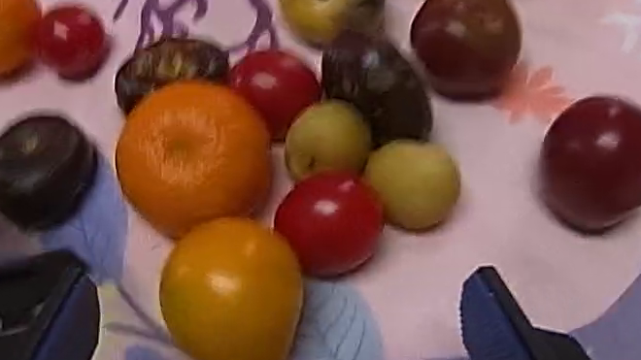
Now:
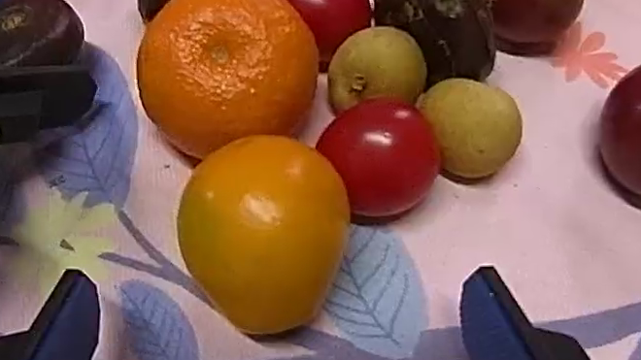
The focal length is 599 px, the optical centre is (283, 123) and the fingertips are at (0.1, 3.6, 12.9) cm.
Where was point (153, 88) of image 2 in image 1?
[130, 185]
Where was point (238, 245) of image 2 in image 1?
[210, 313]
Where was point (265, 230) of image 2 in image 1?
[230, 300]
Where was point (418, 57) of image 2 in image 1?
[360, 127]
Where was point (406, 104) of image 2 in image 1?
[351, 173]
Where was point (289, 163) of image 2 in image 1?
[245, 243]
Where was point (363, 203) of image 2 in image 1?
[318, 265]
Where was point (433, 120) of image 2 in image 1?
[375, 185]
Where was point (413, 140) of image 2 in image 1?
[355, 207]
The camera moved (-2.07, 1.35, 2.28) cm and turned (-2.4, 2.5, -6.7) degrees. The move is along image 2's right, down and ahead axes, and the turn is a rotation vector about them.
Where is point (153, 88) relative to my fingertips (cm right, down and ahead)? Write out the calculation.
Match in image 1: (130, 185)
Lens distortion: small
With the camera's turn undone = (130, 185) rotated by (2.4, -2.5, 6.7) degrees = (98, 140)
Disparity in x = 98 − 153 = -55 px
Pixels from centre = 98 − 283 = -185 px
Depth = (focal length × move right − pixels from centre × move ahead) ÷ disparity = (599 × (-2.07) − (-185) × 2.28) ÷ (-55) = (-1239.93 − (-421.8)) ÷ (-55) = -818.13 ÷ (-55) = 14.9 cm
Right of the camera = (x − centre x) × depth ÷ focal length = (153 − 283) × 14.9 ÷ 599 = -3.2 cm
Down from the camera = (y − centre y) × depth ÷ focal length = (88 − 123) × 14.9 ÷ 599 = -0.9 cm
Offset = (right, down, depth) − fingertips = (-3.2, -0.9, 14.9) − (0.1, 3.6, 12.9) = (-3.3, -4.5, 2.0) cm
Between the fingers? no
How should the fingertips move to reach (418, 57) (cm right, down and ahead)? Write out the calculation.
Match in image 1: (360, 127)
Lens distortion: small
With the camera's turn undone = (360, 127) rotated by (2.4, -2.5, 6.7) degrees = (334, 109)
Disparity in x = 334 − 418 = -84 px
Pixels from centre = 334 − 283 = 51 px
Depth = (focal length × move right − pixels from centre × move ahead) ÷ disparity = (599 × (-2.07) − 51 × 2.28) ÷ (-84) = (-1239.93 − 116.28) ÷ (-84) = -1356.21 ÷ (-84) = 16.1 cm
Right of the camera = (x − centre x) × depth ÷ focal length = (418 − 283) × 16.1 ÷ 599 = 3.6 cm
Down from the camera = (y − centre y) × depth ÷ focal length = (57 − 123) × 16.1 ÷ 599 = -1.8 cm
Offset = (right, down, depth) − fingertips = (3.6, -1.8, 16.1) − (0.1, 3.6, 12.9) = (3.5, -5.4, 3.2) cm
Between the fingers? no
